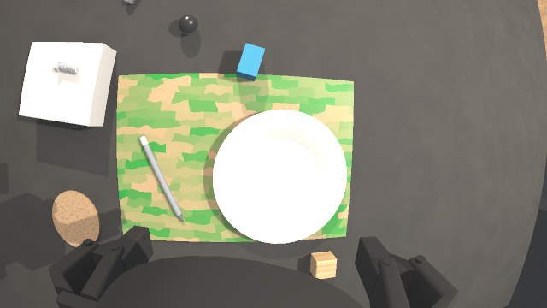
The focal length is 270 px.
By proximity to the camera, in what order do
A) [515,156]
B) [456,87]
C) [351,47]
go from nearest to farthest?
[351,47] < [456,87] < [515,156]

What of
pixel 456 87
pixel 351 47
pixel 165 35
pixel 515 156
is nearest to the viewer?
pixel 165 35

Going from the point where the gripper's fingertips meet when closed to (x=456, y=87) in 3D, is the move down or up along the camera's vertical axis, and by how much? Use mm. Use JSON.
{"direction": "up", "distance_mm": 160}

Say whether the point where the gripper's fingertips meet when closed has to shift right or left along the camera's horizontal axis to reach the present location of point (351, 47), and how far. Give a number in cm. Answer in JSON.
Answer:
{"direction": "right", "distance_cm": 12.0}

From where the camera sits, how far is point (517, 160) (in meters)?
0.432

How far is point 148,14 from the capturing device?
308 millimetres

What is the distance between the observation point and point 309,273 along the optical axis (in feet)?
1.227

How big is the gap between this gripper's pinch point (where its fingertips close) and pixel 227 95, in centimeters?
24.6

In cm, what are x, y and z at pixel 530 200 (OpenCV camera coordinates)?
(63.9, 11.6, 45.6)

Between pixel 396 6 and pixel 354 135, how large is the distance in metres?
0.224

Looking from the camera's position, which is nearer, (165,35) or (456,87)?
(165,35)

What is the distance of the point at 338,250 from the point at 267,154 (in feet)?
0.586

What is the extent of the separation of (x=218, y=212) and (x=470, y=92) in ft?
1.523

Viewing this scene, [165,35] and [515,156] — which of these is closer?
[165,35]

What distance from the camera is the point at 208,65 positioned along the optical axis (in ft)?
1.074

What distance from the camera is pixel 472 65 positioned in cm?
39.0

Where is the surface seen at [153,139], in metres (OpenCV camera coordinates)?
(-0.152, -0.019, 0.323)

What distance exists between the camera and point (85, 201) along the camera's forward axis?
0.313 meters

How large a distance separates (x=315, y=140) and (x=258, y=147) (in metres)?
0.073

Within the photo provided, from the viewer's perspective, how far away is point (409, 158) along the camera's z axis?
15.03 inches

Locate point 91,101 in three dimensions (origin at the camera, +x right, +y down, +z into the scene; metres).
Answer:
(-0.215, -0.062, 0.270)

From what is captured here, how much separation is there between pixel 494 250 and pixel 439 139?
0.333m

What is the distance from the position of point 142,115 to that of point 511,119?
2.205 feet

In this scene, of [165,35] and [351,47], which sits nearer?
[165,35]

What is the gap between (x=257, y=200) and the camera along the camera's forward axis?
346 mm

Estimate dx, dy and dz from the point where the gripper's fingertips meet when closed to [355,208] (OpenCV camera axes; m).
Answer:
(0.129, 0.033, 0.253)

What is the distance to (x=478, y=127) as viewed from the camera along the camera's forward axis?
40.2 centimetres
